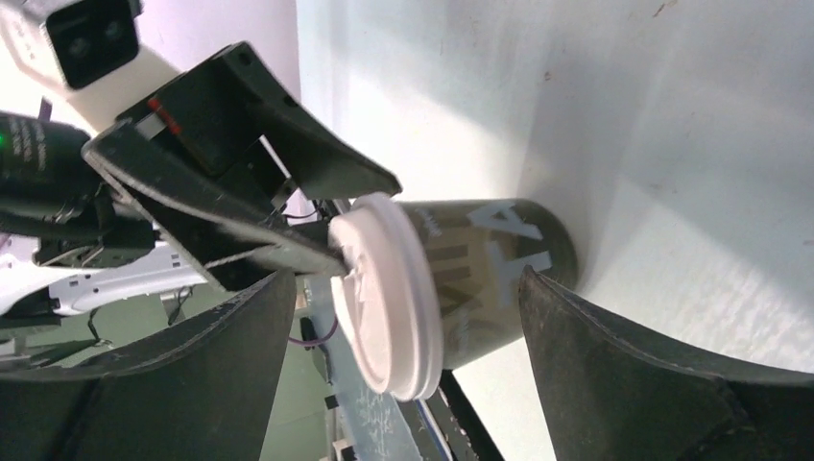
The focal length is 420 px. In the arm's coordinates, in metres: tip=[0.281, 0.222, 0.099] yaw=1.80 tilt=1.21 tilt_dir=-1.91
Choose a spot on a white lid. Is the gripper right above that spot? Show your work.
White lid: at (385, 298)
Where the gripper would land: (406, 277)
Offset right in the picture: about 0.001 m
Offset up in the picture: about -0.005 m
Picture right, in the arm's axes = (cos(yaw), sin(yaw)) = (cos(1.80), sin(1.80)) = (-0.227, 0.974)
Picture up, in the arm's axes = (-sin(yaw), cos(yaw)) = (-0.974, -0.227)
Move = offset right * picture right + offset up * picture up = 0.001 * (-0.227, 0.974) + (-0.005) * (-0.974, -0.227) = (0.005, 0.002) m
Target = tip + move = (0.281, 0.222) + (0.005, 0.002) = (0.286, 0.224) m
Distance to move = sqrt(0.005^2 + 0.002^2) = 0.005 m
Lined up (within 0.02 m)? 0.005 < 0.02, so yes
